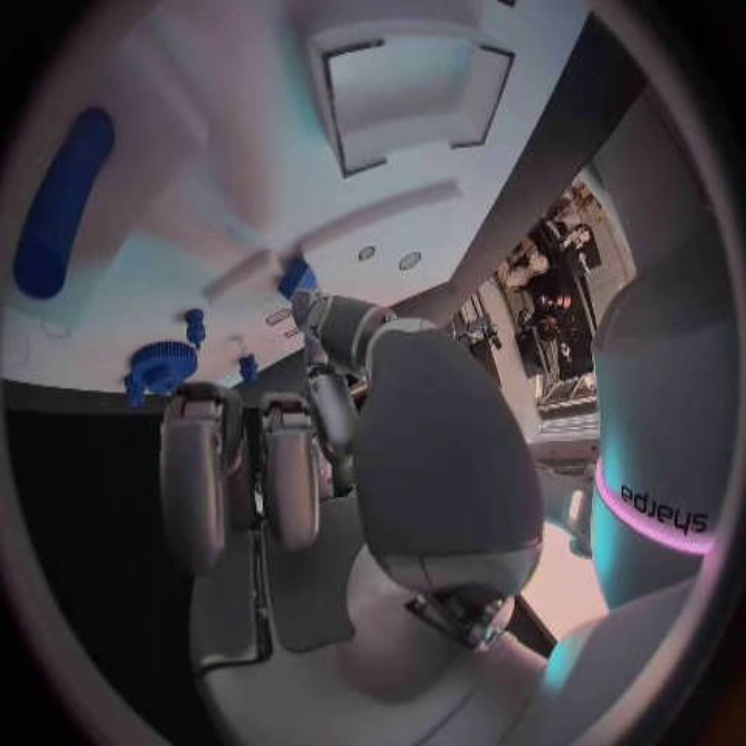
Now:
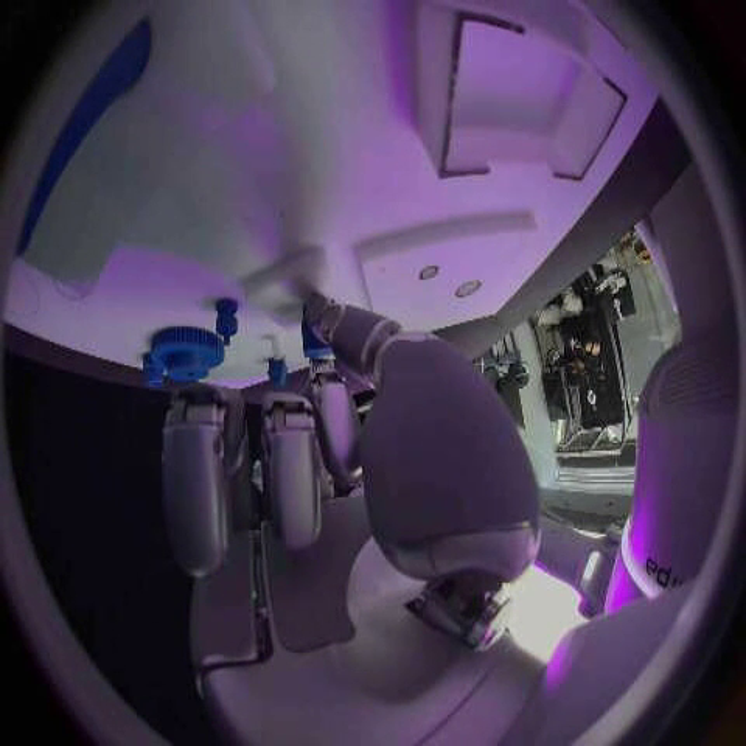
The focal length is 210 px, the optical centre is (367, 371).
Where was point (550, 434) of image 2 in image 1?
[529, 390]
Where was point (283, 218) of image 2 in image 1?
[232, 233]
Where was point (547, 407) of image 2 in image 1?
[523, 365]
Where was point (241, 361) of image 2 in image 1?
[214, 365]
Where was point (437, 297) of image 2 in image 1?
[382, 273]
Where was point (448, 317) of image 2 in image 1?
[402, 291]
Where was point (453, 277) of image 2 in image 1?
[391, 253]
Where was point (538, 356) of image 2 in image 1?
[509, 318]
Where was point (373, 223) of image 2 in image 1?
[308, 221]
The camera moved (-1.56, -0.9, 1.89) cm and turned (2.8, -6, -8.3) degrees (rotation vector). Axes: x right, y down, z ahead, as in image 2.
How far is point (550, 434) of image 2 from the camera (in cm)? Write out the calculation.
Match in image 1: (529, 390)
Lens distortion: too large to triangulate
Depth by eye ≈ 206.7 cm
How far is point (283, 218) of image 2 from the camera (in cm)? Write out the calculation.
Match in image 1: (232, 233)
Lens distortion: too large to triangulate
Depth by eye ≈ 7.7 cm
